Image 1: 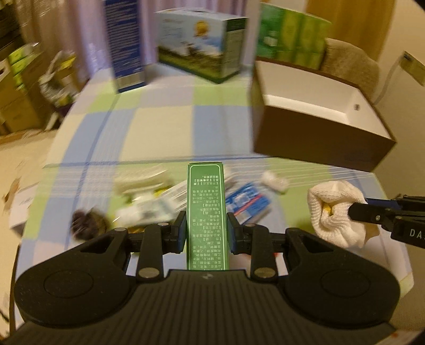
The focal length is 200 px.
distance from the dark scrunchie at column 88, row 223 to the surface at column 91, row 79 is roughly 55.4 cm
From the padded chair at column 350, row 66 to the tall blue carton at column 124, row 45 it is 86.8 cm.
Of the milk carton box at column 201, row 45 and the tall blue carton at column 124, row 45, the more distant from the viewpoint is the milk carton box.
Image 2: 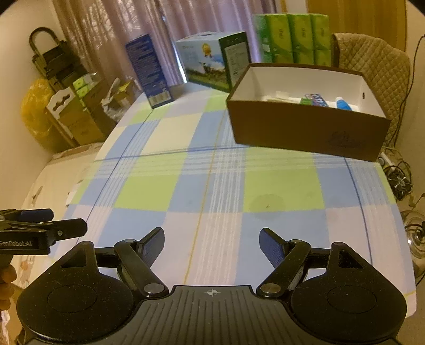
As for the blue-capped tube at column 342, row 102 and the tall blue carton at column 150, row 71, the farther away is the tall blue carton.
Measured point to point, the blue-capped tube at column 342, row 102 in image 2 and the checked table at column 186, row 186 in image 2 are 47.7 cm apart.
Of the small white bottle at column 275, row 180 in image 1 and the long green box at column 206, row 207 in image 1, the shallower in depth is the long green box.
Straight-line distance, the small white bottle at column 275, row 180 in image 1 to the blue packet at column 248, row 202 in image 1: 7.3 cm.
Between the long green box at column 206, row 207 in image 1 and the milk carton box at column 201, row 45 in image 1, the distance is 50.9 cm.
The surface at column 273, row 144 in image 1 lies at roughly 36.8 cm from the camera.
